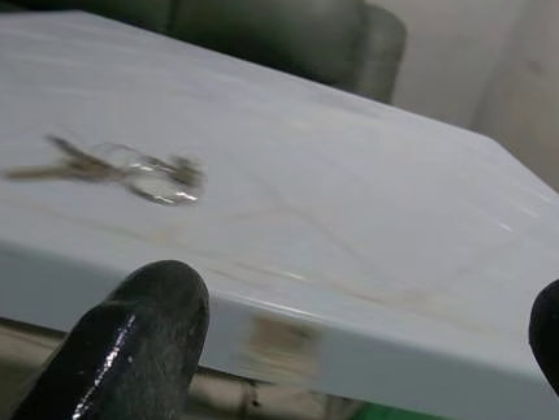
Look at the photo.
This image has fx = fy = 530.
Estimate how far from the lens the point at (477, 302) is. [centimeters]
Maybe 29.9 cm.

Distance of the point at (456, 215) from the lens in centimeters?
Close to 45.3 cm.

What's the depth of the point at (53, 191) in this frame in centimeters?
Close to 29.1 cm.

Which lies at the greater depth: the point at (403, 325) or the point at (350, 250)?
Probably the point at (350, 250).

